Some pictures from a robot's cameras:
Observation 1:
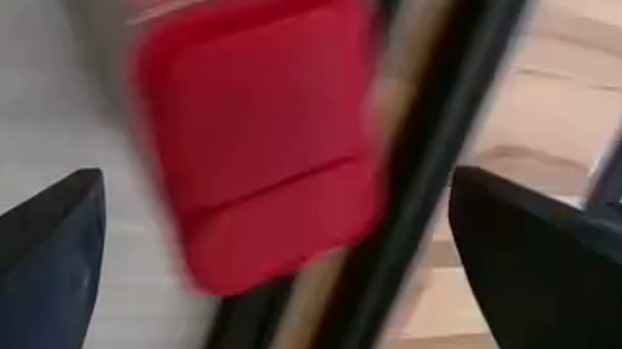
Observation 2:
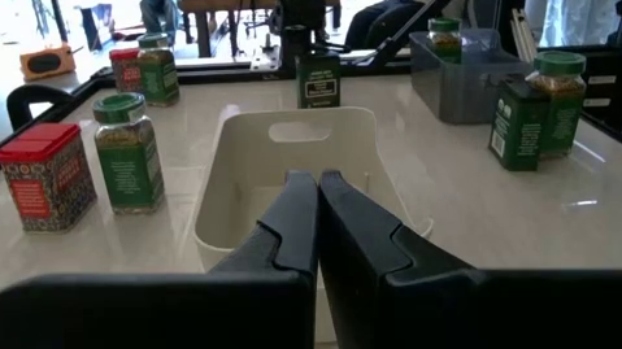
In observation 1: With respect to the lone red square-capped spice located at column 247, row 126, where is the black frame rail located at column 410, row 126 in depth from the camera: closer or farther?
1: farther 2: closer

1

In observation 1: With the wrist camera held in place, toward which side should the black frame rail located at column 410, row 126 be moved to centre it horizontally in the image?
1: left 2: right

1

